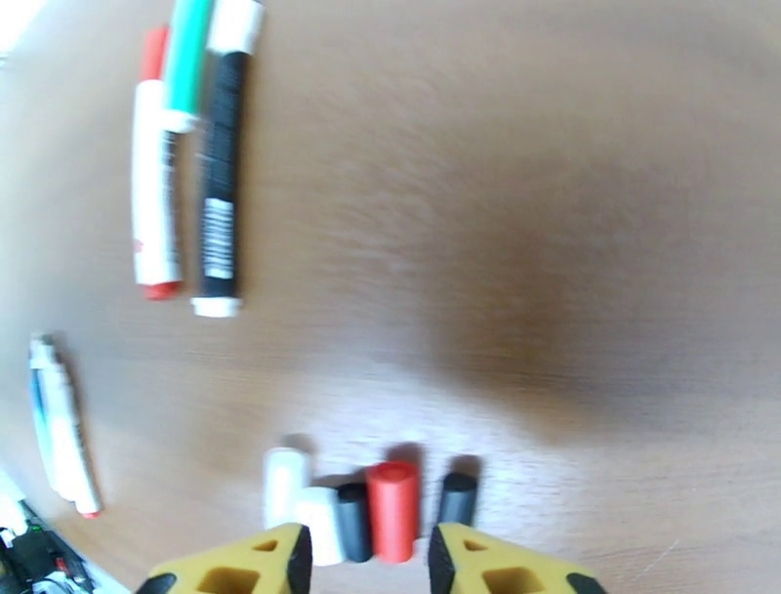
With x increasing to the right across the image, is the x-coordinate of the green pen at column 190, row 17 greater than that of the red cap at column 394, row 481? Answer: no
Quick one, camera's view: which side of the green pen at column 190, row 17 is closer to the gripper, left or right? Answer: right
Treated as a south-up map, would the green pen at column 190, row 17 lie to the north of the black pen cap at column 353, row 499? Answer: no
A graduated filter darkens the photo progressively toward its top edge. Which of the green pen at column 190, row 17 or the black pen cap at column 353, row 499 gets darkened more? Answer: the green pen
